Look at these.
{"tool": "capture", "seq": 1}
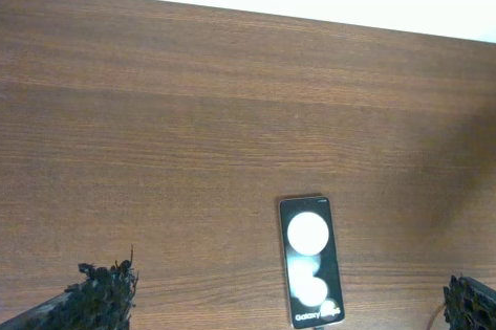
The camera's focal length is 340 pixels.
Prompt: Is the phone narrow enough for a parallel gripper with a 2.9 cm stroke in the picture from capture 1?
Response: no

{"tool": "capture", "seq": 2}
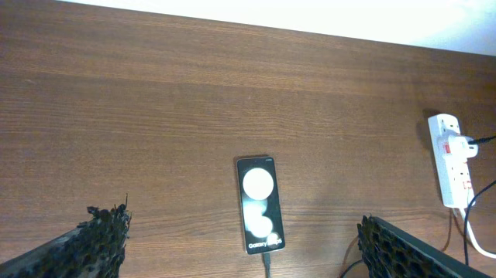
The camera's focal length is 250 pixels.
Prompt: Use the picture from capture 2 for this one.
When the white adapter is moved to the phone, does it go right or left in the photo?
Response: left

